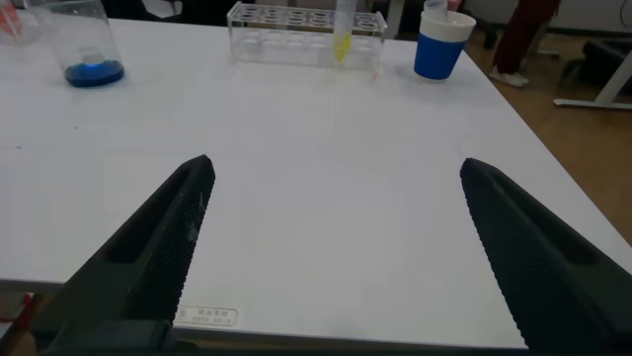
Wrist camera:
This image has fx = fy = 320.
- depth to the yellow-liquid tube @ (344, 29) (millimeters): 482
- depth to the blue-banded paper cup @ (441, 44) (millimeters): 460
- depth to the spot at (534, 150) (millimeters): 388
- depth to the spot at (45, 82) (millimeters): 433
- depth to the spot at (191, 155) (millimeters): 340
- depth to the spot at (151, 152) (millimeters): 340
